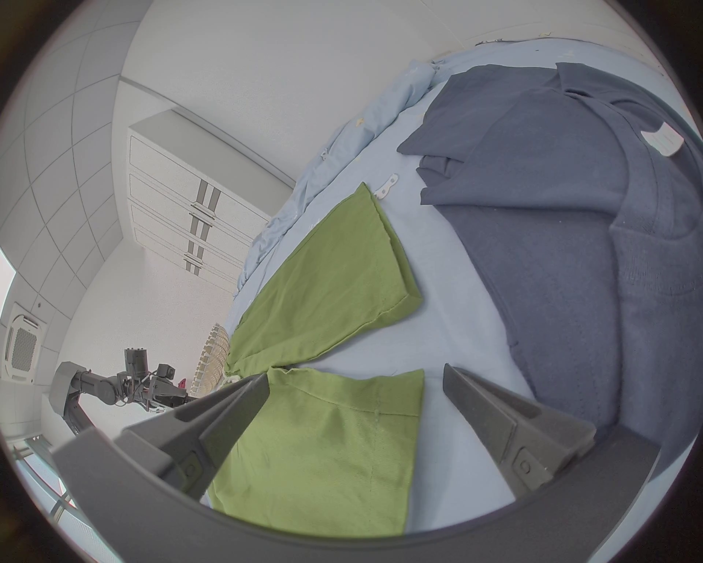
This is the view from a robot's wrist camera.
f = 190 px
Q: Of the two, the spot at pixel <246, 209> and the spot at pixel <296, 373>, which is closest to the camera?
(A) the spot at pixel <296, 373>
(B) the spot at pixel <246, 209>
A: A
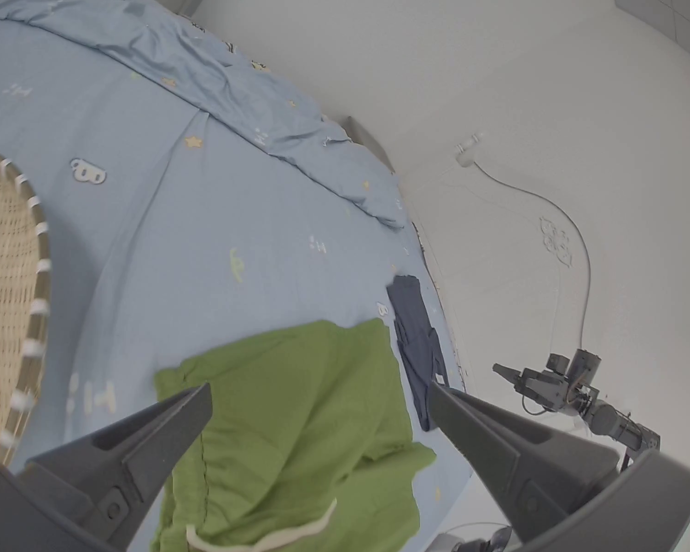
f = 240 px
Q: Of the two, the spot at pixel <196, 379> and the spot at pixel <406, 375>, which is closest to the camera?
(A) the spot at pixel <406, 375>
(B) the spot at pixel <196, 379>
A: B
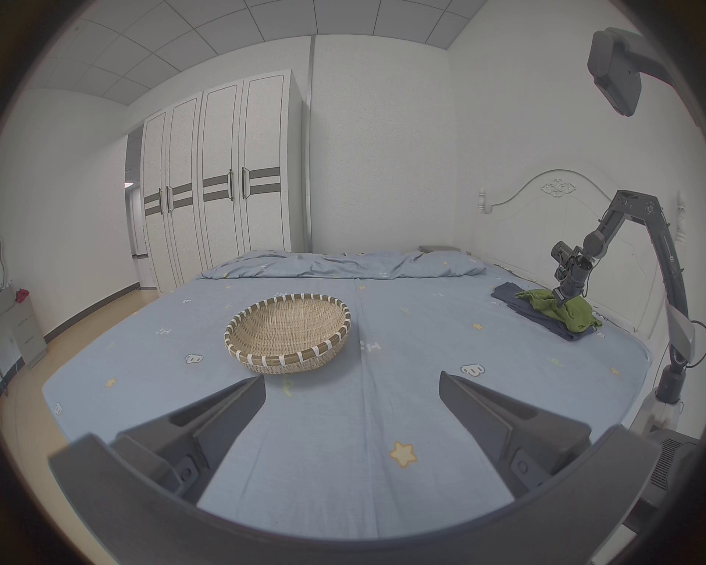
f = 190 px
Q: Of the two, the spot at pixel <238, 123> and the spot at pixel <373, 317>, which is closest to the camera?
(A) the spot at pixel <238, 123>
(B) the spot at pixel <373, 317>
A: B
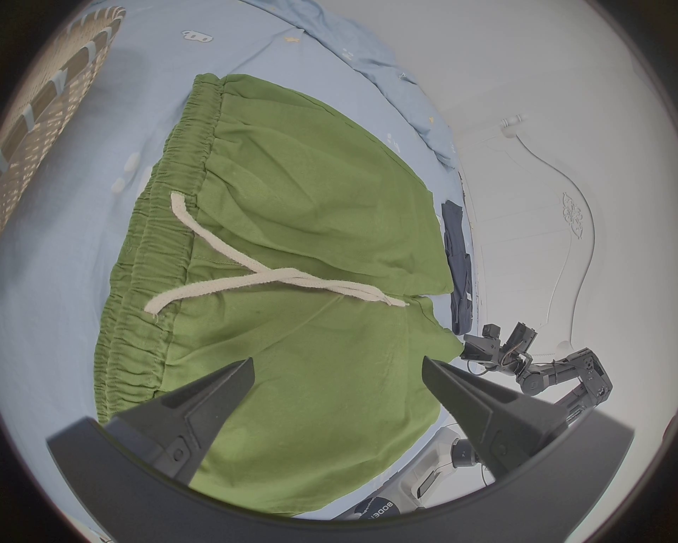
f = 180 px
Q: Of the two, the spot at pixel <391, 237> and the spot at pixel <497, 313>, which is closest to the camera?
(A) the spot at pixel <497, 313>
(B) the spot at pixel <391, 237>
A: B
